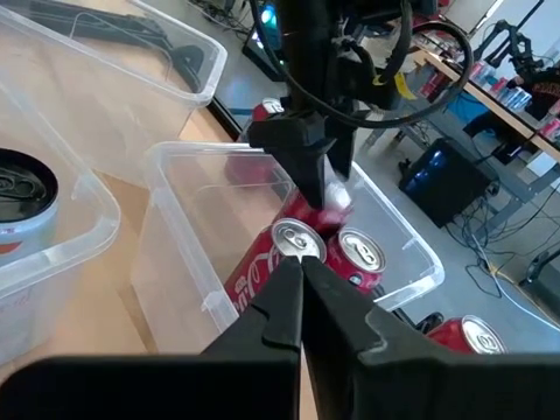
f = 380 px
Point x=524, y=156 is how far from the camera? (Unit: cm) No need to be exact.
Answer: 276
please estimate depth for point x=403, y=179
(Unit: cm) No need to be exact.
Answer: 289
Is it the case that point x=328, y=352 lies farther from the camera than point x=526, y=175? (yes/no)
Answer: no
